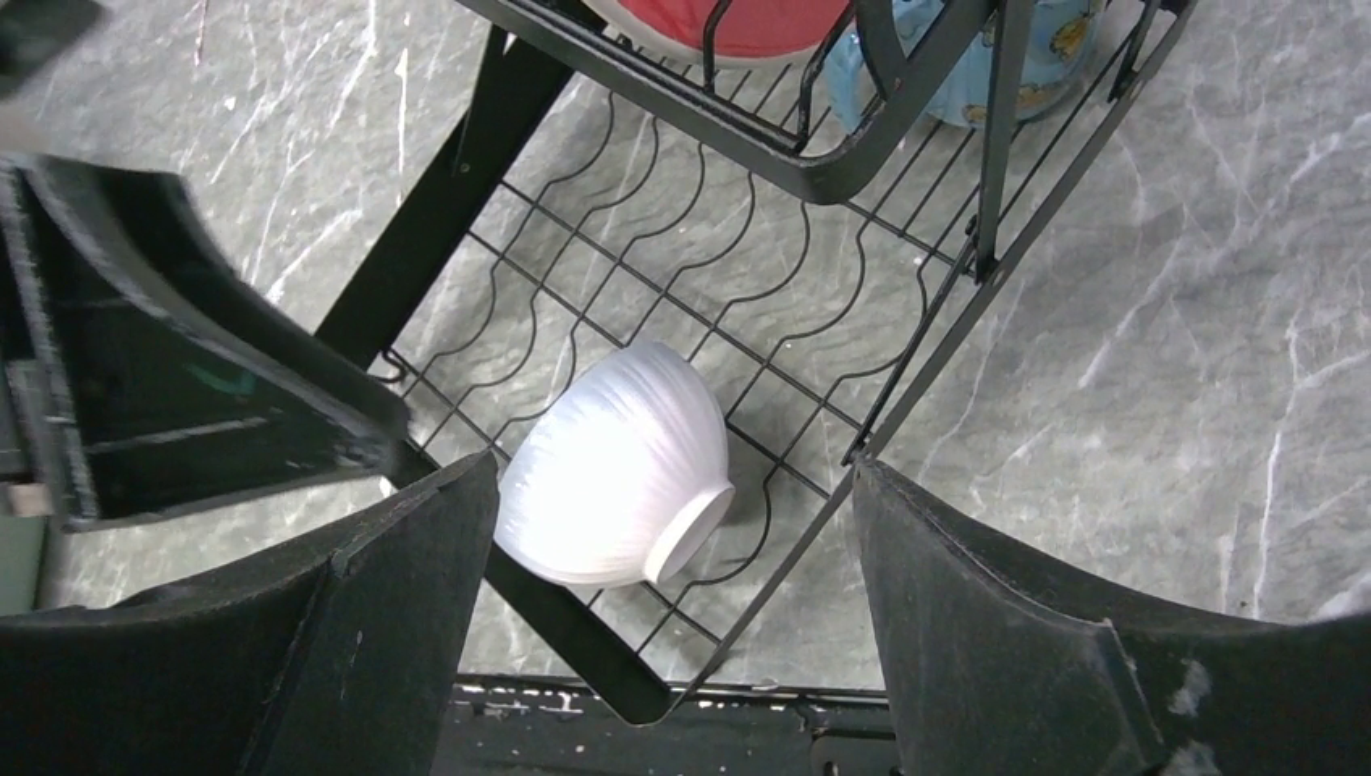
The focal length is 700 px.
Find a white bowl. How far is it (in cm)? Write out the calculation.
Location: (616, 492)
Edges: (544, 578), (703, 380)
Size in the image = √((703 - 544)² + (578 - 380)²) = 254 px
Actual size ≈ 10.9 cm
Depth = focal length × actual size / size in the image = 700 × 10.9 / 254 = 30.0 cm
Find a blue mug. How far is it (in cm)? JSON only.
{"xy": [959, 97], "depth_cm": 32.0}
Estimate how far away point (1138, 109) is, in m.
0.337
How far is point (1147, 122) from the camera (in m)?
0.334
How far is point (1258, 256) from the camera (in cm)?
31.0
